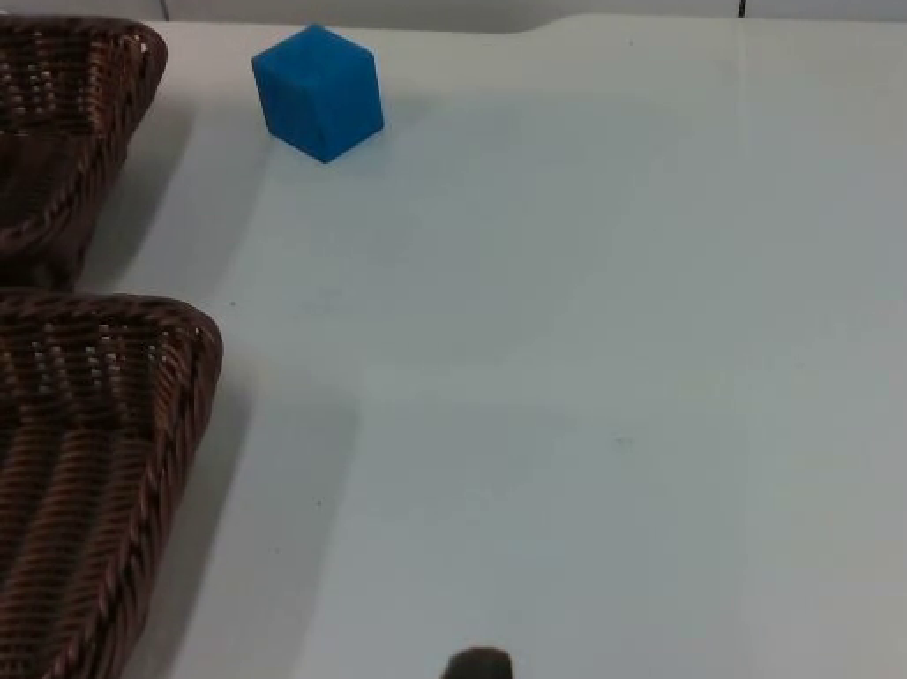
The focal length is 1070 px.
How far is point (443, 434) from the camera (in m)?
0.50
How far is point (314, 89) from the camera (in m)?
0.59
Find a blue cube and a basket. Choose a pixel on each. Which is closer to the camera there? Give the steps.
Blue cube: at (314, 80), depth ~ 59.3 cm
Basket: at (108, 376), depth ~ 47.1 cm
Compare the depths: 47.1 < 59.3
Answer: basket
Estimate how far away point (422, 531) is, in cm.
46.2
